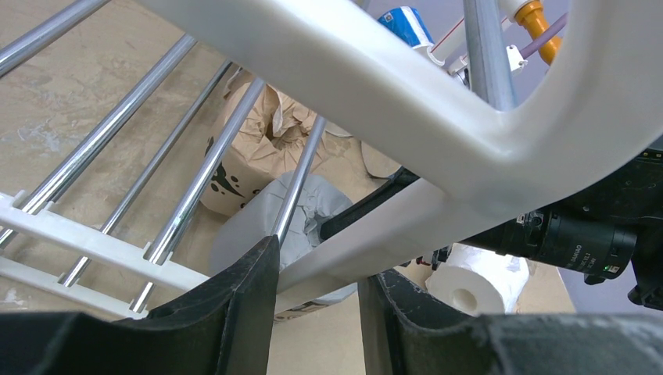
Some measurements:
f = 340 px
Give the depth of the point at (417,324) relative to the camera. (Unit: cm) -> Roughly 6.1 centimetres.
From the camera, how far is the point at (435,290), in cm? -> It's roughly 49.6 centimetres from the lens.
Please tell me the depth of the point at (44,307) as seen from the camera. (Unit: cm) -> Approximately 28.4 centimetres.
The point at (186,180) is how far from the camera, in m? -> About 0.396 metres.
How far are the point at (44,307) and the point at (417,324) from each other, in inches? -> That's roughly 13.9 inches.
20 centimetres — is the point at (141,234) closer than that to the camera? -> no
